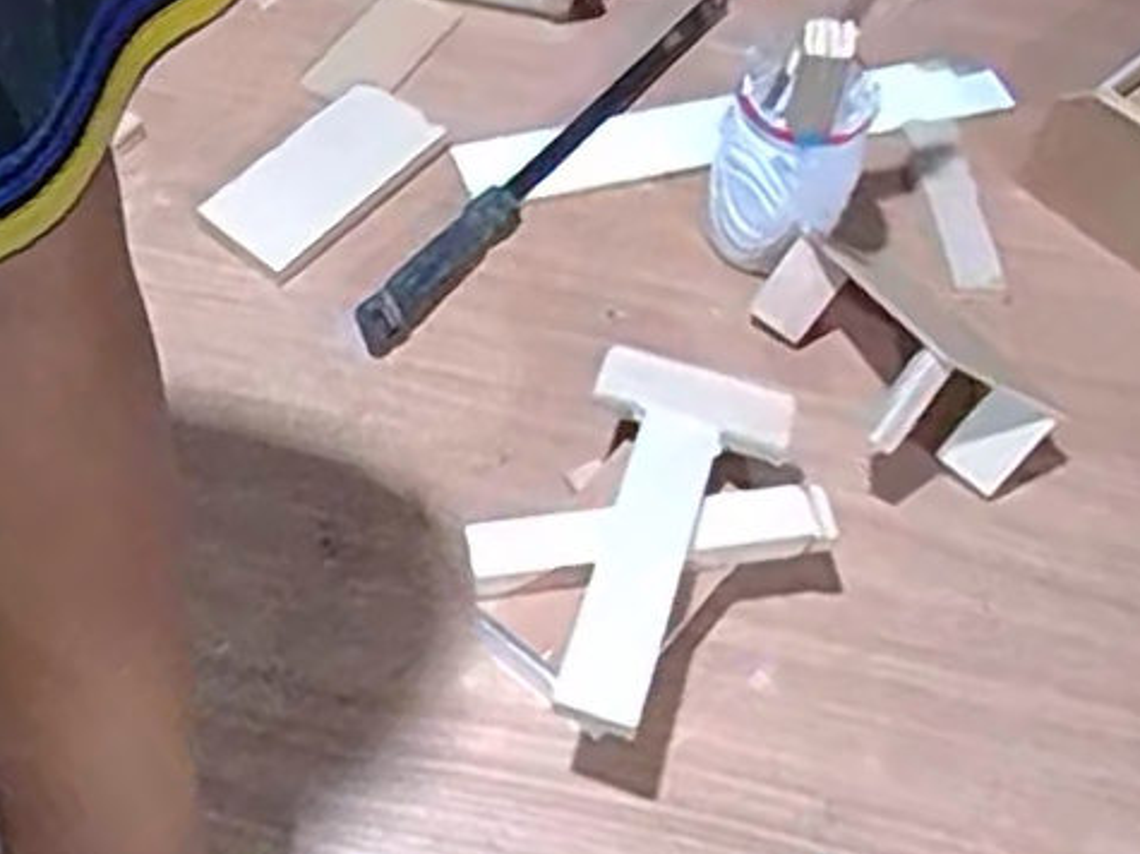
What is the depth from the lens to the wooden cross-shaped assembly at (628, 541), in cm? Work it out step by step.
Opposite edges: (780, 389), (507, 665)
Real size parallel to the image plane ≈ 15.4 cm
Size in pixels = √((780 − 507)² + (665 − 389)²) = 388 px
Focal length ≈ 1440 px
Distance = focal length × real size ÷ size in pixels = 1440 × 15.4 ÷ 388 = 57.2 cm
